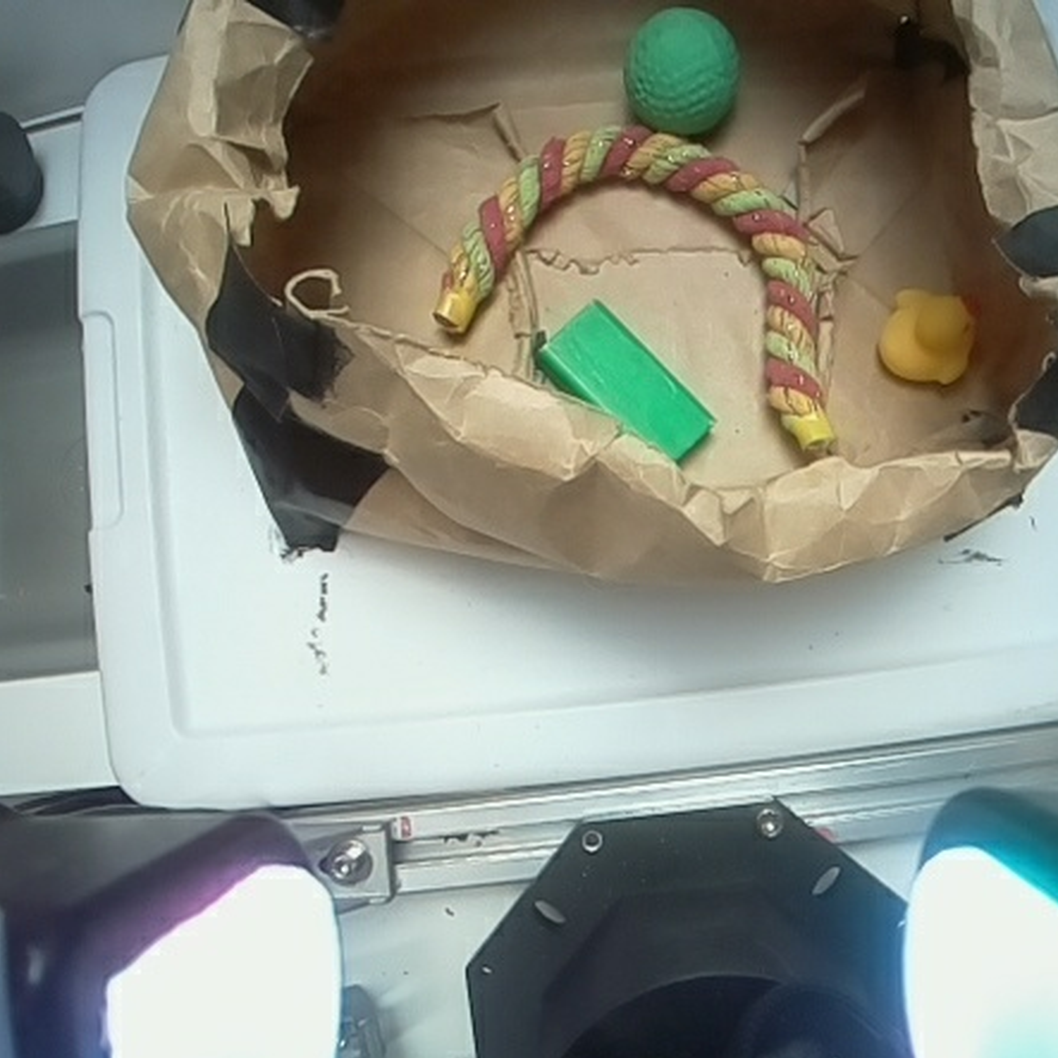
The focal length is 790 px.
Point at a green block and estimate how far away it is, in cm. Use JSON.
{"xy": [624, 385], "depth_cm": 27.3}
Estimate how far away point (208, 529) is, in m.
0.290
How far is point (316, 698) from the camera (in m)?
0.286
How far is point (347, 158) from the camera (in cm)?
29.3
